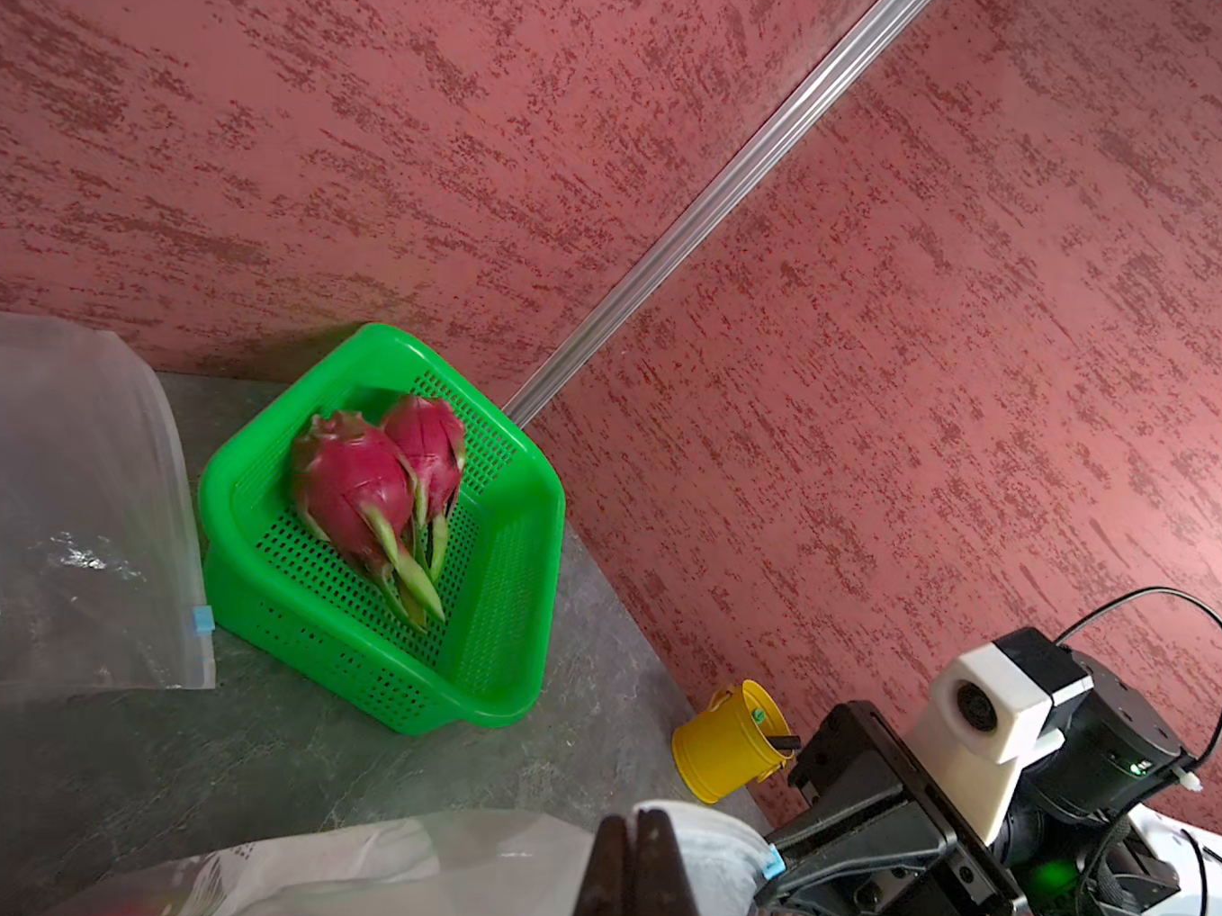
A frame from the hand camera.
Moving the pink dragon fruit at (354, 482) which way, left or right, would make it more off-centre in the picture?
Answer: Left.
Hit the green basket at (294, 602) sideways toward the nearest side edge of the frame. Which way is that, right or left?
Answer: Left.
